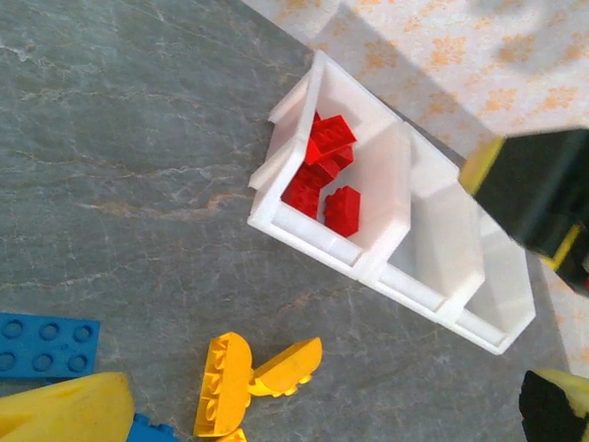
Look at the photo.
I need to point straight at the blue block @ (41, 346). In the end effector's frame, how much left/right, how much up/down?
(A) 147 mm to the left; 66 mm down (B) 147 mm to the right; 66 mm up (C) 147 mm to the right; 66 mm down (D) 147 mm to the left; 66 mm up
A
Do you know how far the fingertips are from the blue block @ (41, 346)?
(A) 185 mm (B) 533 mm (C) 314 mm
A
